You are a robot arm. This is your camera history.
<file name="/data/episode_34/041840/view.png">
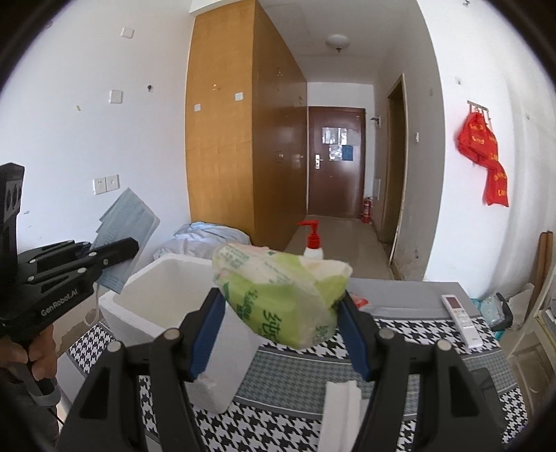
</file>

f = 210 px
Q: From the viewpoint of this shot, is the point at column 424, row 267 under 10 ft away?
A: yes
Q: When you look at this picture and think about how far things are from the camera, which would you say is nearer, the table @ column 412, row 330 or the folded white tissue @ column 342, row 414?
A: folded white tissue
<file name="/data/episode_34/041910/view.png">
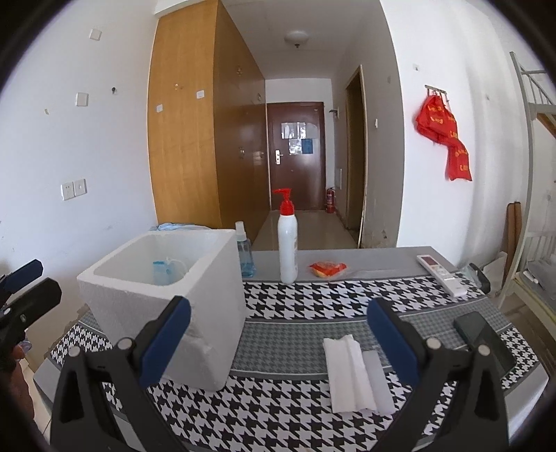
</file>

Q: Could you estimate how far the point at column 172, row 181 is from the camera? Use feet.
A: 5
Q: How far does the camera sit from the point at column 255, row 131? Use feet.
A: 9
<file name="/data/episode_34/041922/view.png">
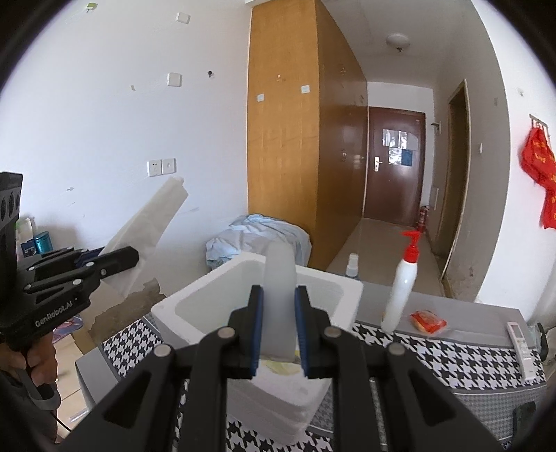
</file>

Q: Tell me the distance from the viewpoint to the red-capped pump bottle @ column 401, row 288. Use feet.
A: 1
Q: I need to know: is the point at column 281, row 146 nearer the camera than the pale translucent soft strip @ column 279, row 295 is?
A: no
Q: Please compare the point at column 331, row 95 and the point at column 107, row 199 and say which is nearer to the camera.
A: point at column 107, row 199
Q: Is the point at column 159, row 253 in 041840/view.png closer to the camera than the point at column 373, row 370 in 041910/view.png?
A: no
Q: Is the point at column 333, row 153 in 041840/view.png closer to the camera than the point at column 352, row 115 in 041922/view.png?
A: no
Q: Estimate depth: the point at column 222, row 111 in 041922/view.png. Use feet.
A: 4
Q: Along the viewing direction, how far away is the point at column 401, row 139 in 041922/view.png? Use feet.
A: 9
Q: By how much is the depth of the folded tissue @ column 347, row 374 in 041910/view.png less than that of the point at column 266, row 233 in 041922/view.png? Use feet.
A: 4
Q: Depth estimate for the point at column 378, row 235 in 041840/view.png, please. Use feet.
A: 9
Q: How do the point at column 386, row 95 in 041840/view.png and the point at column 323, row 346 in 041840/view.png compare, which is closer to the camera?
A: point at column 323, row 346 in 041840/view.png
